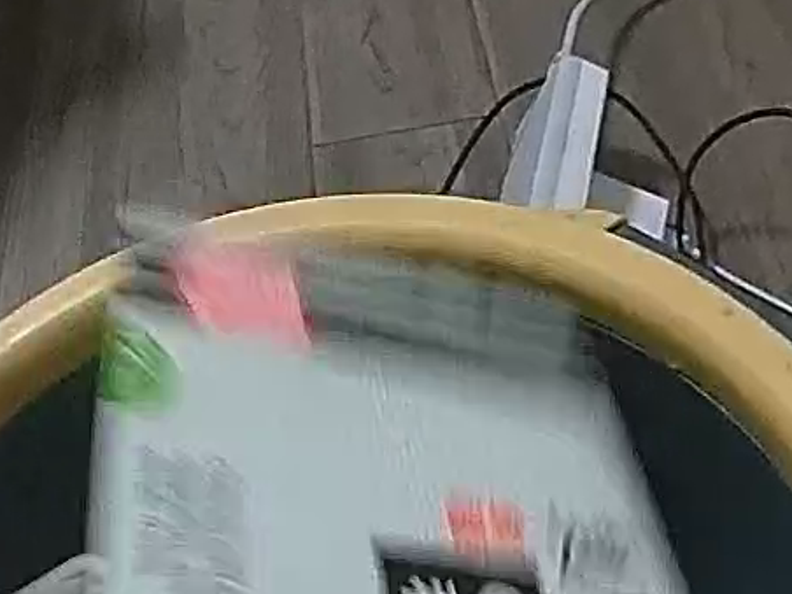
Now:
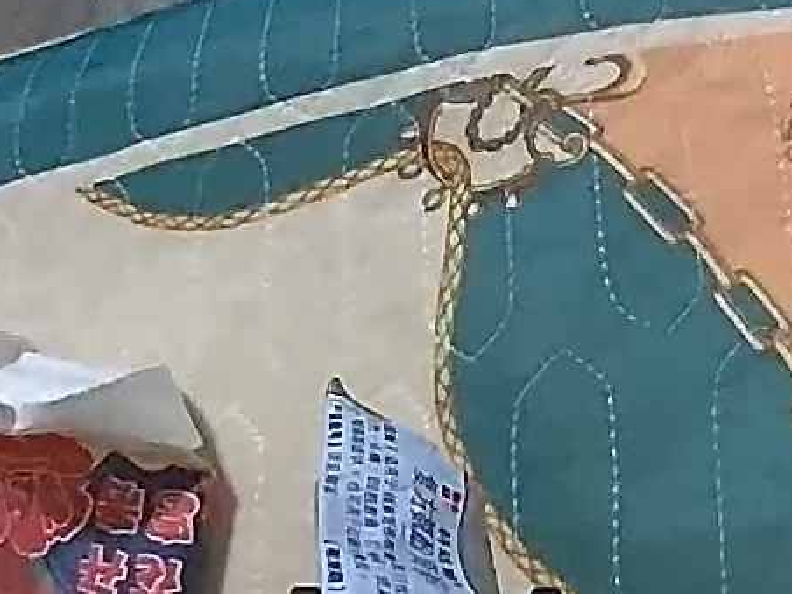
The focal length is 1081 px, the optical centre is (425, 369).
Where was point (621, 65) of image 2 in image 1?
out of view
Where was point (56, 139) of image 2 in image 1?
out of view
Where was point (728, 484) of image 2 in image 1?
out of view
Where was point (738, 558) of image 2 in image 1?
out of view
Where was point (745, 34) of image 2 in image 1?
out of view
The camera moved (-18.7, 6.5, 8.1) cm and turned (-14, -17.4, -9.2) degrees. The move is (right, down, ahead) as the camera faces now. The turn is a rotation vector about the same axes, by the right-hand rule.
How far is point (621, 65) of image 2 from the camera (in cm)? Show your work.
Match in image 1: out of view, so can't triangulate
Depth by eye: about 22.2 cm
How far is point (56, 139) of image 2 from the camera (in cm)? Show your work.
Match in image 1: out of view, so can't triangulate
Depth by eye: about 27.1 cm
